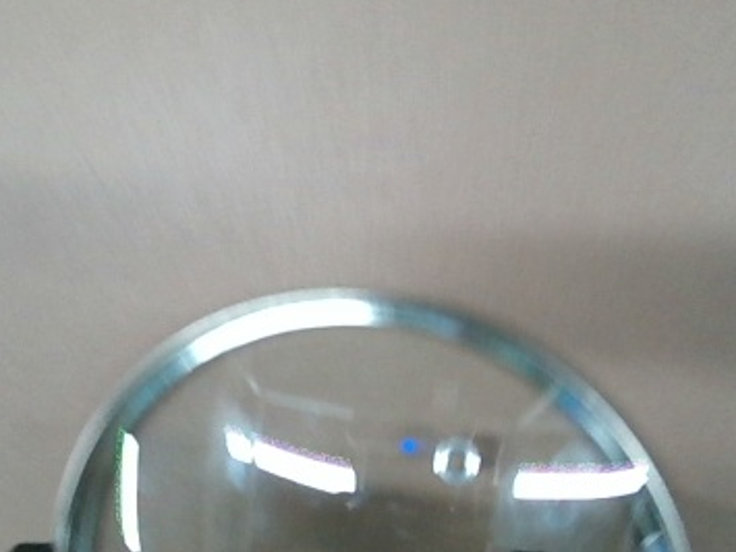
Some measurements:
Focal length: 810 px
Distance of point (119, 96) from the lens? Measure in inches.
That's 8.4 inches.
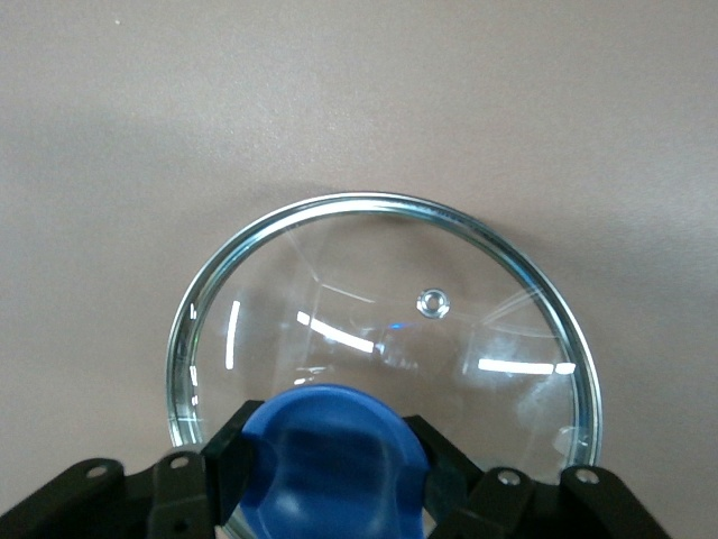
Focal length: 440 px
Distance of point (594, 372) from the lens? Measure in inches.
That's 7.0 inches.
